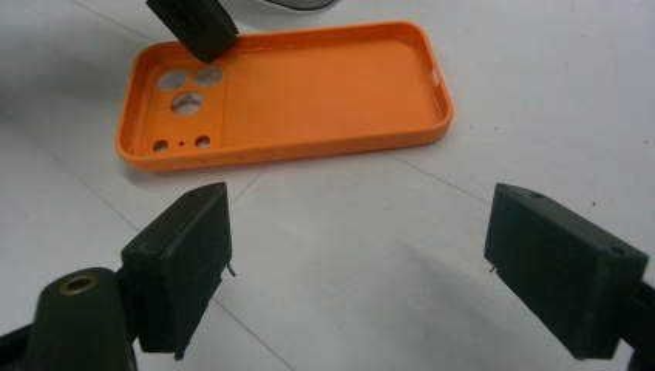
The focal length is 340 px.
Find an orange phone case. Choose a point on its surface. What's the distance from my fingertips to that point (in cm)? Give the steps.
Where the fingertips would meet: at (353, 204), depth ≈ 11.2 cm
Orange phone case: at (319, 91), depth ≈ 17.6 cm
Forward = object depth − fingertip depth = 17.6 − 11.2 = 6.4 cm
Right of the fingertips ≈ -1.3 cm
Down from the fingertips ≈ -5.5 cm
Distance = √(forward² + right² + down²) = √(6.4² + (-1.3)² + (-5.5)²) = 8.5 cm
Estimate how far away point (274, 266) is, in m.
0.128
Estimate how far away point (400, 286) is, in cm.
12.1
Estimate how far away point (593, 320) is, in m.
0.061
